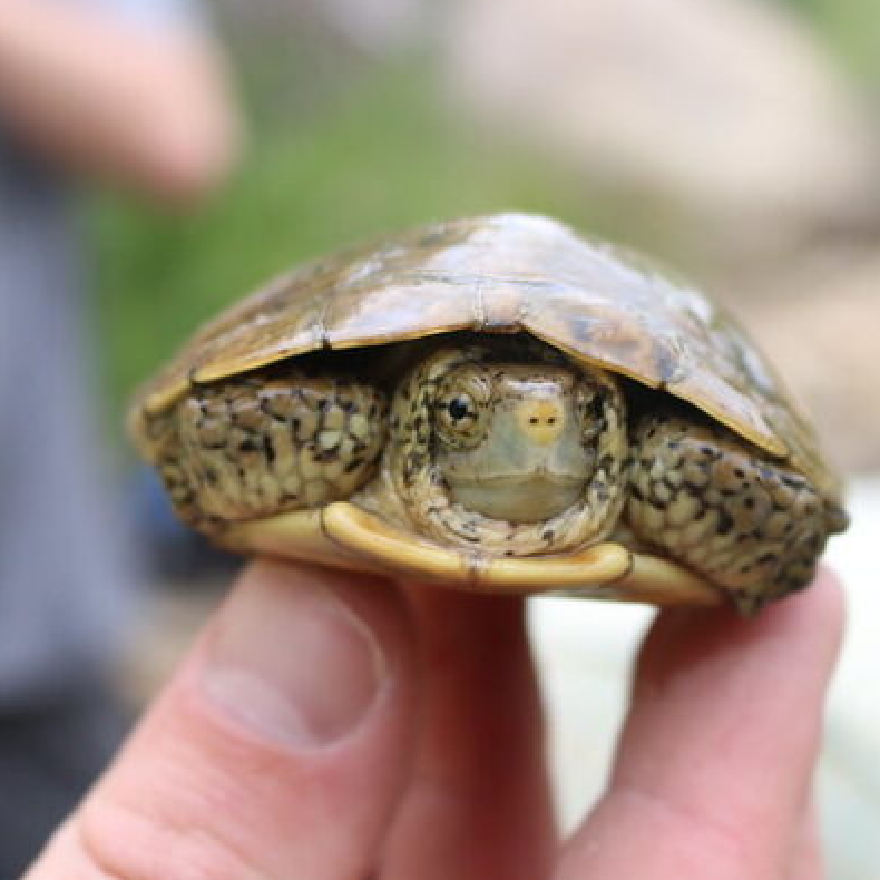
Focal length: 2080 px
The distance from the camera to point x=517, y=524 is 8.3 inches.
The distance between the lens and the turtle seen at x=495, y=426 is 8.2 inches.
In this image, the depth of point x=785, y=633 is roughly 8.6 inches.
